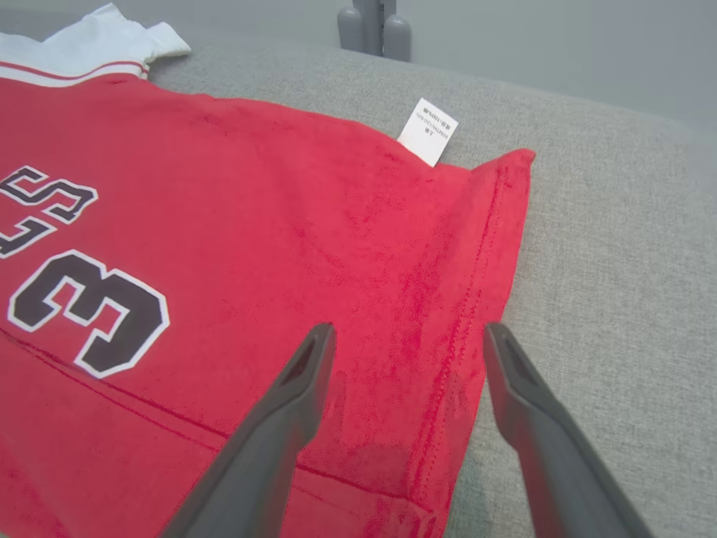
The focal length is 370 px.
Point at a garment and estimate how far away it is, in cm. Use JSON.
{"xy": [163, 225], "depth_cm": 17.9}
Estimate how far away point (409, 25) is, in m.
0.506
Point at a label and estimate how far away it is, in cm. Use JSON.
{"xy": [429, 128], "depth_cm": 19.9}
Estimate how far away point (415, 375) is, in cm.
14.5
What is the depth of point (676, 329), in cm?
17.0
